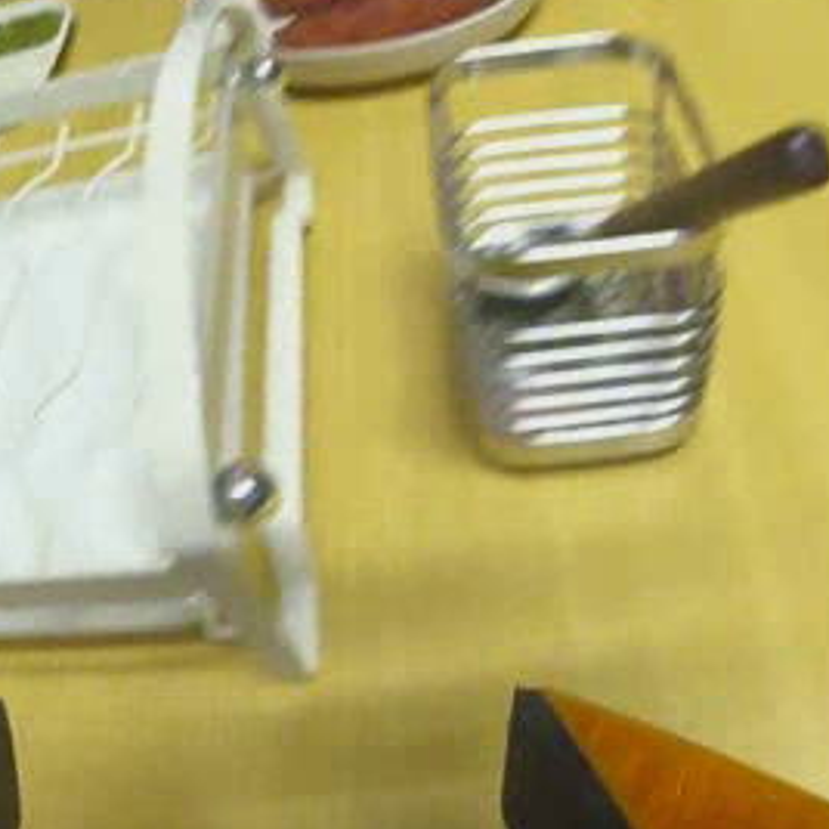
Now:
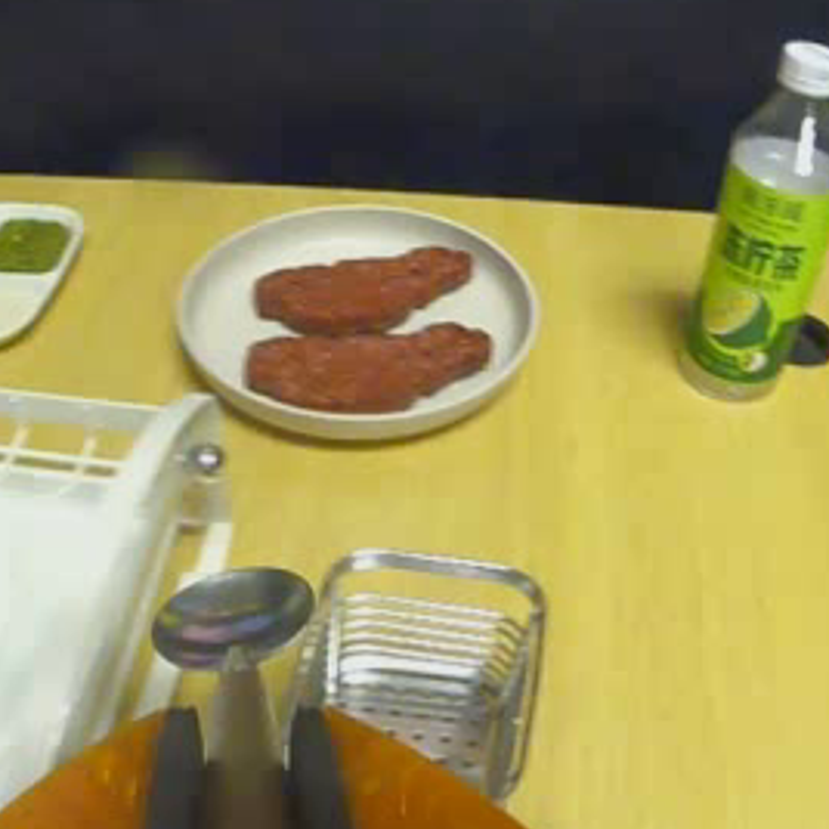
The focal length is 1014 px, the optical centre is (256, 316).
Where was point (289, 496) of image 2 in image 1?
[356, 148]
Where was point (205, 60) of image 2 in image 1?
out of view
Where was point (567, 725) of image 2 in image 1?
[748, 290]
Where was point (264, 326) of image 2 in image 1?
[283, 34]
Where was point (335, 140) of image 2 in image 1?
out of view
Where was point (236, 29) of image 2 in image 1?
out of view
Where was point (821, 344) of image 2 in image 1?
out of view
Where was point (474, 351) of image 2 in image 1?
out of view
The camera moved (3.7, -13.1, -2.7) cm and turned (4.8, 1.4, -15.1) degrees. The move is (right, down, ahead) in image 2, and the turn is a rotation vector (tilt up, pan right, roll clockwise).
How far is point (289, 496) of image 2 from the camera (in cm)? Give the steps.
Match in image 1: (356, 148)
Lens distortion: too large to triangulate
Estimated depth ~ 47.4 cm
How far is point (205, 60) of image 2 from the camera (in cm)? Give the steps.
Match in image 1: out of view, so can't triangulate
Estimated depth ~ 75.6 cm
